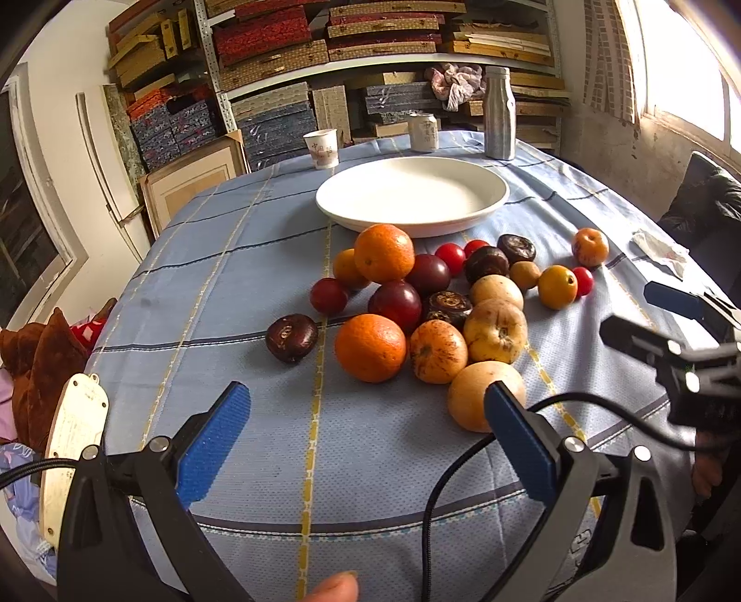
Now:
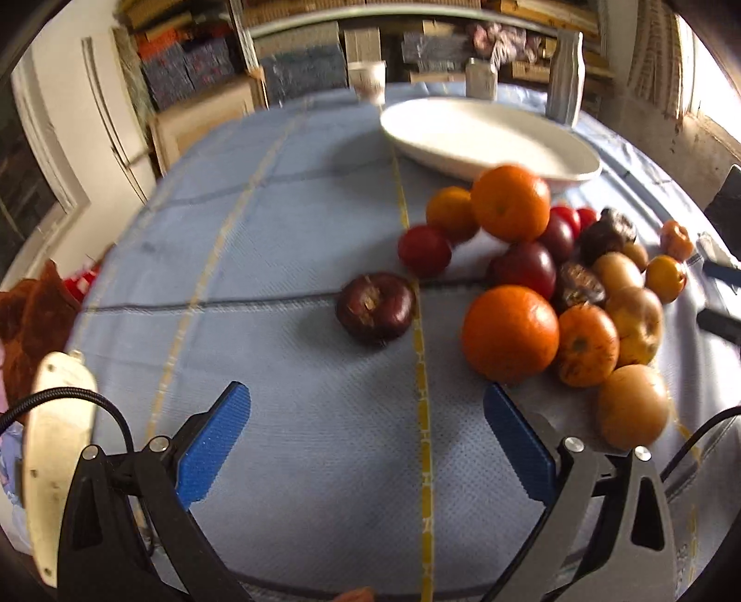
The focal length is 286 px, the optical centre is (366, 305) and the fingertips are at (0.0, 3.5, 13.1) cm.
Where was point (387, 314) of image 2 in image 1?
[294, 341]
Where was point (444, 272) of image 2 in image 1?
[346, 310]
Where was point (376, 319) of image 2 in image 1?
[286, 345]
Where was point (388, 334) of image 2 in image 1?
[295, 354]
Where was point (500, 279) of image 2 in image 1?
[373, 310]
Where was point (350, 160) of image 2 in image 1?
[299, 227]
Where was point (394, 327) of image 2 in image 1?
[298, 349]
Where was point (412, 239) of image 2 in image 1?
[316, 289]
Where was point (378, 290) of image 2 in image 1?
[290, 326]
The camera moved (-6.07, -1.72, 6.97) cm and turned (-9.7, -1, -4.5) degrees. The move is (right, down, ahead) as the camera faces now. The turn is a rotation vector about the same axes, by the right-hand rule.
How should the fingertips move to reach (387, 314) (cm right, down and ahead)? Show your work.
Match in image 1: (294, 341)
Lens distortion: small
With the camera's turn undone = (294, 341) rotated by (9.7, 1, 4.5) degrees = (299, 287)
Parallax in x = 299 - 387 = -88 px
Pixels from centre = 299 - 366 = -67 px
Depth = (focal length * move right - pixels from centre * move ahead) / parallax = (286 * (-6.07) - (-67) * 6.97) / (-88) = (-1736.02 - (-466.99)) / (-88) = -1269.03 / (-88) = 14.4 cm
Right of the camera = (x - centre x) * depth / focal length = (387 - 366) * 14.4 / 286 = 1.1 cm
Down from the camera = (y - centre y) * depth / focal length = (314 - 305) * 14.4 / 286 = 0.5 cm
Offset = (right, down, depth) - fingertips = (1.1, 0.5, 14.4) - (0.0, 3.5, 13.1) = (1.1, -3.0, 1.3) cm
If I closed now, would that point be between the fingertips? no
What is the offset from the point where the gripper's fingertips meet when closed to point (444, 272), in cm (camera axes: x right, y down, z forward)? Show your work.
Match in image 1: (346, 310)
Lens distortion: small
With the camera's turn undone = (346, 310) rotated by (9.7, 1, 4.5) degrees = (352, 260)
Parallax in x = 352 - 444 = -92 px
Pixels from centre = 352 - 366 = -14 px
Depth = (focal length * move right - pixels from centre * move ahead) / parallax = (286 * (-6.07) - (-14) * 6.97) / (-92) = (-1736.02 - (-97.58)) / (-92) = -1638.44 / (-92) = 17.8 cm
Right of the camera ≈ 5.0 cm
Down from the camera ≈ -2.1 cm
Offset = (right, down, depth) - fingertips = (5.0, -2.1, 17.8) - (0.0, 3.5, 13.1) = (5.0, -5.6, 4.7) cm
If I closed now, would that point be between the fingertips? no
